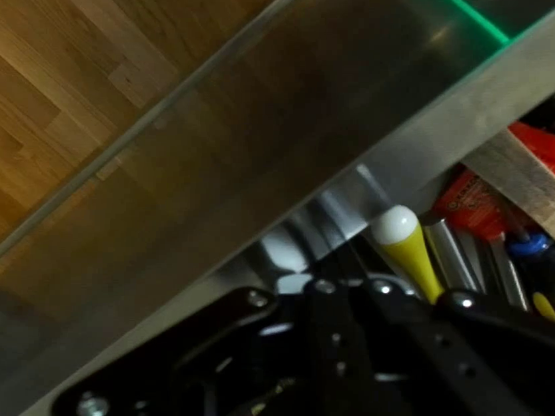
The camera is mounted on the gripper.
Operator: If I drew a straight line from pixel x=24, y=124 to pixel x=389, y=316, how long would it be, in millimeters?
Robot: 992 mm
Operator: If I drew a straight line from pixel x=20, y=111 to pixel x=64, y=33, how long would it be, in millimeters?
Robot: 179 mm
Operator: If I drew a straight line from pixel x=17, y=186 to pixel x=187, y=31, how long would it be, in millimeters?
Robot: 479 mm
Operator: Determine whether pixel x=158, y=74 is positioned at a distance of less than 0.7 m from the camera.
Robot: no
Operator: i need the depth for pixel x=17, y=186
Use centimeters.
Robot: 98.7 cm
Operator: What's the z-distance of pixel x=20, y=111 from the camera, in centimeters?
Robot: 92.0 cm
